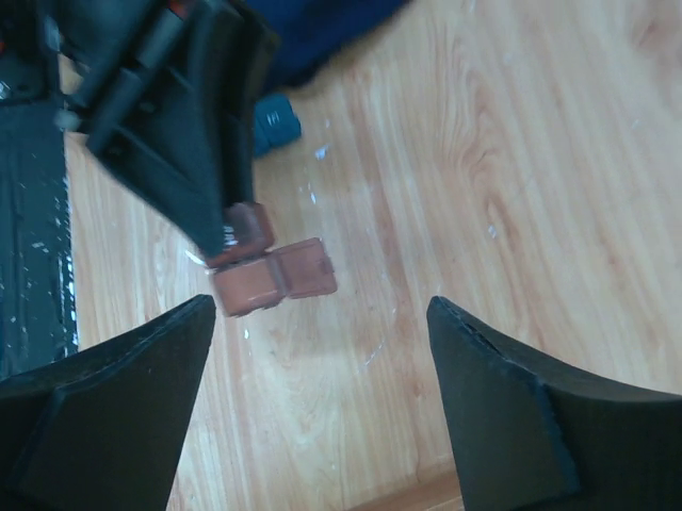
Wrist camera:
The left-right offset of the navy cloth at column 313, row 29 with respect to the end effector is 1.4 cm to the left.
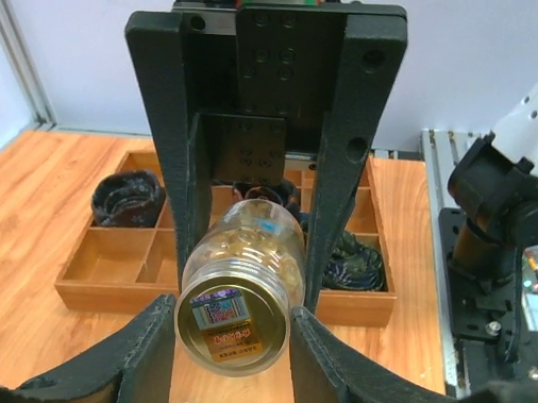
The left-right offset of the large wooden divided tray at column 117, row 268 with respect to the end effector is 14.9 cm to the left.
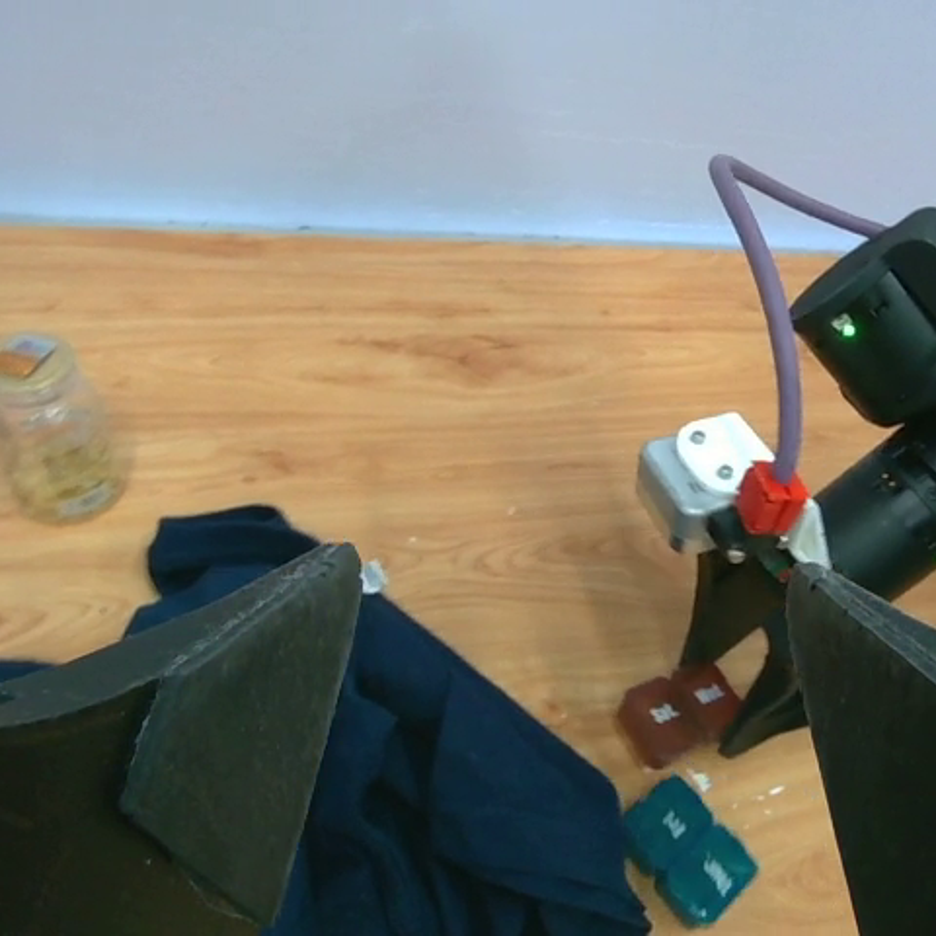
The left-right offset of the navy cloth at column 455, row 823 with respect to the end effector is 4.6 cm to the left.
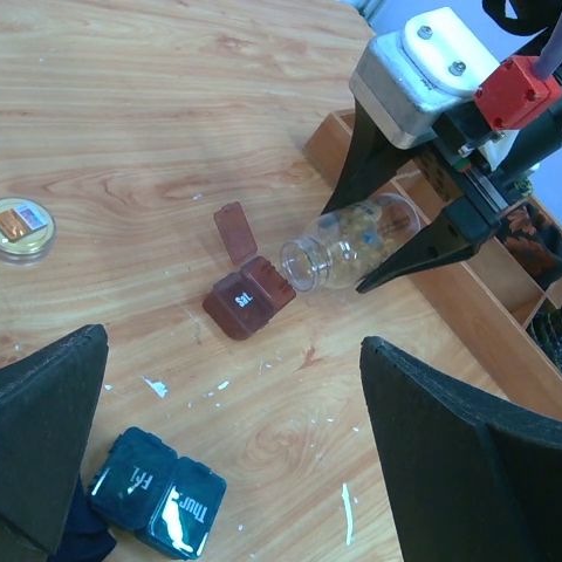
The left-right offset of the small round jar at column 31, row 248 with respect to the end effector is 11.6 cm to the left.
